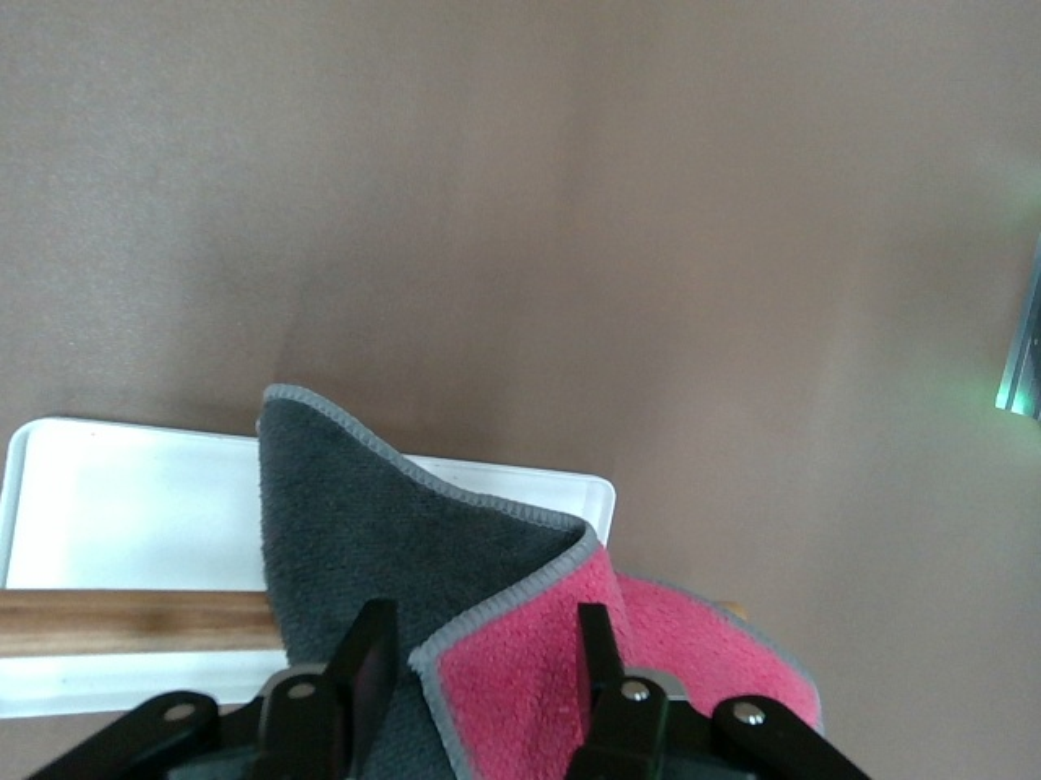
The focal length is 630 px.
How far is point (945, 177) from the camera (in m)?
0.395
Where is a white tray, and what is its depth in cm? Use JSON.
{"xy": [109, 504], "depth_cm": 22.9}
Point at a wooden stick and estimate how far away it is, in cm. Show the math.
Location: (41, 621)
Endpoints: (140, 590), (140, 650)
Size in pixels = 650 - 590 = 60 px
True size ≈ 1.4 cm
Distance from the camera = focal length * true size / size in pixels = 630 * 1.4 / 60 = 14.7 cm
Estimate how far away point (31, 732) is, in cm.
23.0
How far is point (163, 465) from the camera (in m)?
0.235
